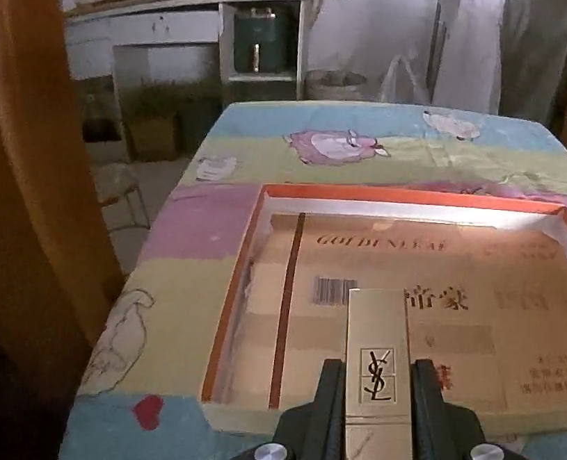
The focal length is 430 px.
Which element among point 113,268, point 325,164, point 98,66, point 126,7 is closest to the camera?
point 113,268

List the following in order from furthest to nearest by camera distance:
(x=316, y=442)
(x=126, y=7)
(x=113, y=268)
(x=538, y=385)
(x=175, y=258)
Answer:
(x=126, y=7), (x=175, y=258), (x=113, y=268), (x=538, y=385), (x=316, y=442)

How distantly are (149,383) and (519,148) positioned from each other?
557mm

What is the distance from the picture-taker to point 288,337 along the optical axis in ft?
0.94

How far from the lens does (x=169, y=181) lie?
1.80 meters

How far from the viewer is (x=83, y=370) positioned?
287 millimetres

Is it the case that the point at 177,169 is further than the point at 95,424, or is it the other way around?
the point at 177,169

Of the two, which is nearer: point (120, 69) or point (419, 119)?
point (419, 119)

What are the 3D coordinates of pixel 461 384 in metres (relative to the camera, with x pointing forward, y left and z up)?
(0.246, -0.112, -0.101)

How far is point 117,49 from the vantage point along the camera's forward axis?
1.69m

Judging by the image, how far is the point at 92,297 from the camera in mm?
304

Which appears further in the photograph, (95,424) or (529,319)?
(529,319)

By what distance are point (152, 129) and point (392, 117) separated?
150.8cm

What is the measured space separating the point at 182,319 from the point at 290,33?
1616mm

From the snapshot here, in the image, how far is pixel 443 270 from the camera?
33.0cm

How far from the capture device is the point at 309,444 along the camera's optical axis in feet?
0.27

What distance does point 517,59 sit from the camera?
1464 millimetres

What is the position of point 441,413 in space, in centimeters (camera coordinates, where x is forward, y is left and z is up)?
(8.6, -3.5, -4.2)

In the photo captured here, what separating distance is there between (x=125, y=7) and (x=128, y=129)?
0.58m

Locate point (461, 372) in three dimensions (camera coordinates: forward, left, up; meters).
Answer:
(0.253, -0.115, -0.094)

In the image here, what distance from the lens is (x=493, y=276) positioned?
31.9 cm

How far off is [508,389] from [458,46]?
1.41m

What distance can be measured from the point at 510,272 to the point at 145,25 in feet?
5.64
